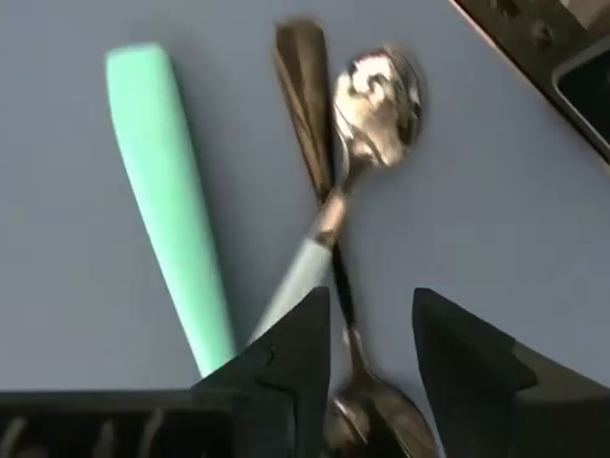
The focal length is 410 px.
Quick one: depth of the point at (314, 27)?
Options: 12.2 cm | 22.2 cm
12.2 cm
Depth to the point at (60, 224), please.
Options: 12.6 cm | 7.4 cm
12.6 cm
30 cm: is the point at (386, 213) farther than that from the camera?
Options: No | Yes
No
